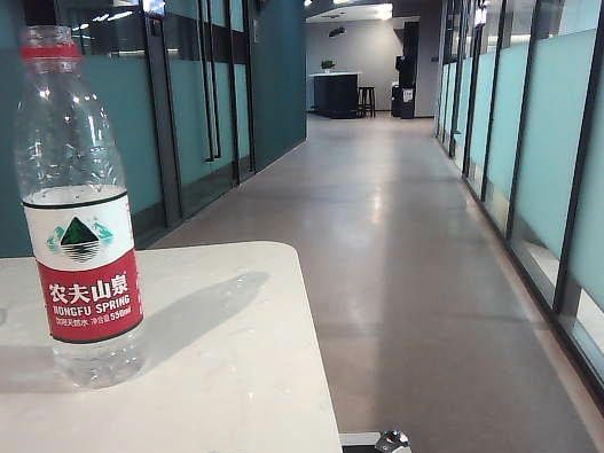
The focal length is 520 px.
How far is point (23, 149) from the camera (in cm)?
30.7
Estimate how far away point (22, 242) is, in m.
2.429
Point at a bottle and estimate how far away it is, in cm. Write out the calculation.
Location: (65, 154)
Endpoints: (40, 27), (112, 385)
Apparent span = sqrt((112 - 40)**2 + (385 - 27)**2) = 365 px
Physical span ~ 22.5 cm
Distance from the camera = focal length * physical span / apparent span = 520 * 22.5 / 365 = 32.1 cm
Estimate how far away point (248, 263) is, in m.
0.601
